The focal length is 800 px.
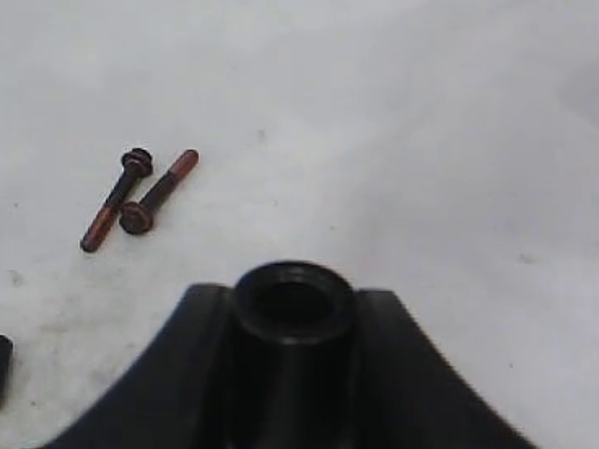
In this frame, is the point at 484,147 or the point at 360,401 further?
the point at 484,147

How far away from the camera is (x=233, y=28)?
60.6 cm

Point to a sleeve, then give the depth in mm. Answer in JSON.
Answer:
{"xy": [290, 386], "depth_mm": 106}

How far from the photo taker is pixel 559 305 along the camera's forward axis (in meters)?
0.407

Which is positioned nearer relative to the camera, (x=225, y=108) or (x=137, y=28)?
(x=225, y=108)

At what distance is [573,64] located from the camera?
0.553m

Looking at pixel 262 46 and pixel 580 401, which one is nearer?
pixel 580 401

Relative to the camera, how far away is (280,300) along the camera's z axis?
11.4cm

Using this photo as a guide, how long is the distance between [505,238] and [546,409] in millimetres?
101

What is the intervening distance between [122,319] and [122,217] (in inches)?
2.49

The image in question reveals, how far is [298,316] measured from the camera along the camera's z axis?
115 mm

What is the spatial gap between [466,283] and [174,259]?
6.06 inches

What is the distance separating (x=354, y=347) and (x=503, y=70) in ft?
1.566

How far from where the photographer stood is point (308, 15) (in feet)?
2.016

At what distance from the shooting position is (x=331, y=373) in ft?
0.350

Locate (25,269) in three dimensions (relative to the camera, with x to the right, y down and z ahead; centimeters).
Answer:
(-14.8, 2.4, 43.8)

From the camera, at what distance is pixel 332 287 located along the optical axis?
0.374 ft

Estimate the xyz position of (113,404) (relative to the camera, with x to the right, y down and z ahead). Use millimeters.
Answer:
(-19, 18, 85)
